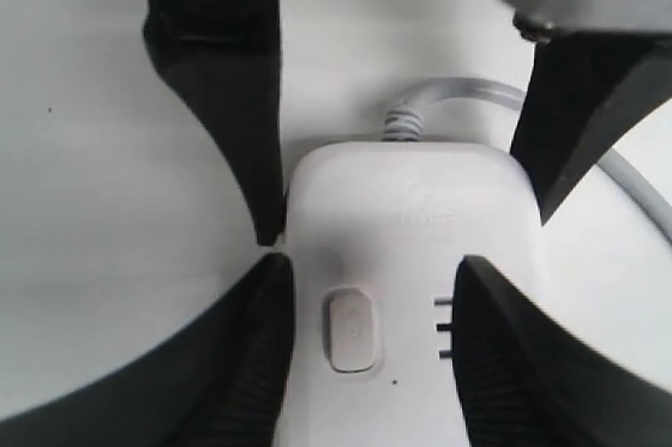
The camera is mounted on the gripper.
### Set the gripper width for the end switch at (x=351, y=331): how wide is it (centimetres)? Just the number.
1.2

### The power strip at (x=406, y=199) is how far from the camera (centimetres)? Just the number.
15.7

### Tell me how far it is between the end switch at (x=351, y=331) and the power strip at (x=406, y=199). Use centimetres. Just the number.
3.7

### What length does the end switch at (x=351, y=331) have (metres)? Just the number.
0.019

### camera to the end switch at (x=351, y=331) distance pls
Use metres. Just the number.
0.143

